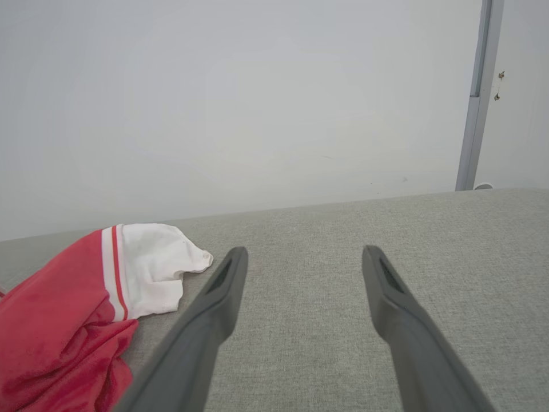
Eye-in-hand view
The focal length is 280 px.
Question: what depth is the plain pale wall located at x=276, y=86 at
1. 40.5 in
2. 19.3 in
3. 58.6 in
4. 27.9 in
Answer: 2

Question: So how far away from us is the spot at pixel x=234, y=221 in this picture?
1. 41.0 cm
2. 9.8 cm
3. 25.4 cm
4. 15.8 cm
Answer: 1

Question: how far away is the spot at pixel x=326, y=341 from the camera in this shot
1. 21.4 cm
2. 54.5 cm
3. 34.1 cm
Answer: 1

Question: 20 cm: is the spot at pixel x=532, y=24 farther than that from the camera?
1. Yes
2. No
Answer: 1

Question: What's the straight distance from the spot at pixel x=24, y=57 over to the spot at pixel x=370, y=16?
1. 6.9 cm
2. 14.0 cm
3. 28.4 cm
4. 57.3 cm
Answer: 4

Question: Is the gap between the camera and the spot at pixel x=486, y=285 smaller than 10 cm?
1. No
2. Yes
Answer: 1

